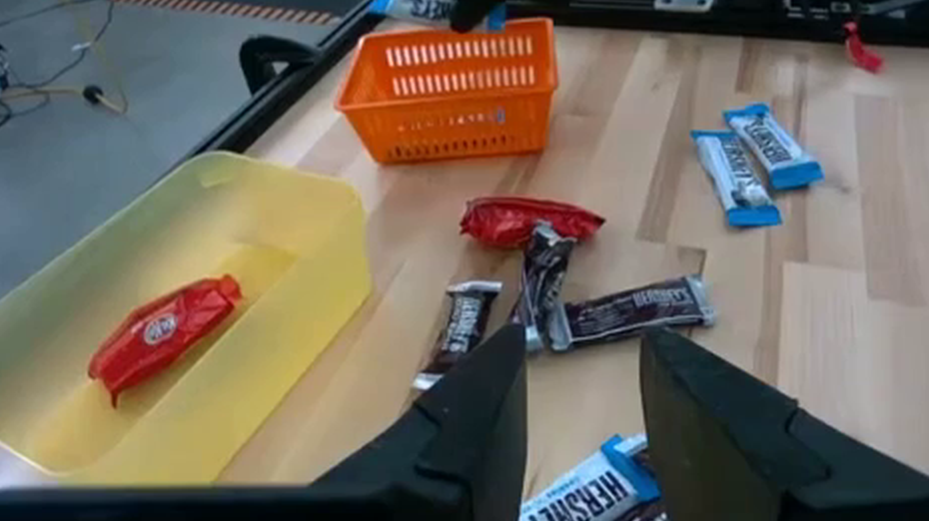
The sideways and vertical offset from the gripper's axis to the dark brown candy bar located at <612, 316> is 3.4 cm to the right and 9.9 cm down.
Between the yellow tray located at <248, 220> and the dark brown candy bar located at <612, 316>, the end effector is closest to the dark brown candy bar.
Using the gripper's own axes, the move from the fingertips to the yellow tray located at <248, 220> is 18.7 cm to the left, 7.3 cm down and 29.1 cm forward.
